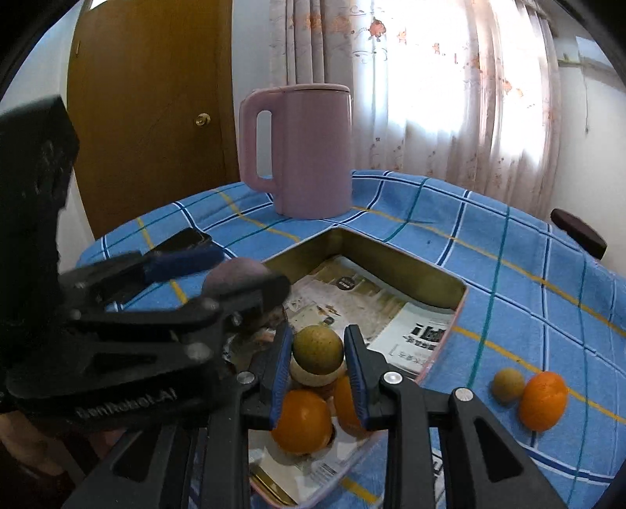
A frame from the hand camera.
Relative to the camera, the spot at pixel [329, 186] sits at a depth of 35.8 centimeters.
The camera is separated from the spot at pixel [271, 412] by 6.6 centimeters.
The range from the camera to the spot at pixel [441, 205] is 33.4 centimeters.
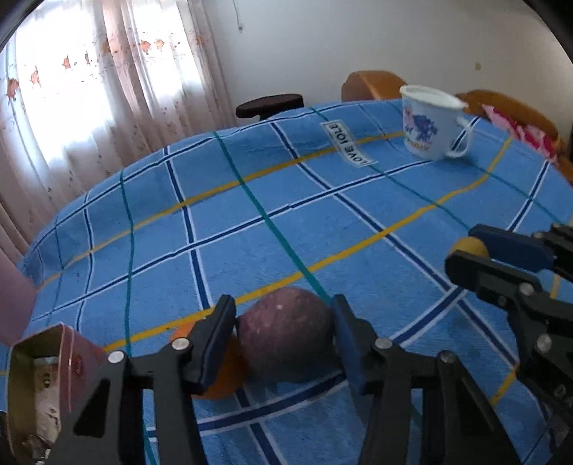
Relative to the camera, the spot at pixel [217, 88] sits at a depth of 183.1 centimeters.
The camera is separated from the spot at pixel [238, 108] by 173.7 centimeters.
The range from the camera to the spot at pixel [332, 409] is 9.4 centimeters.
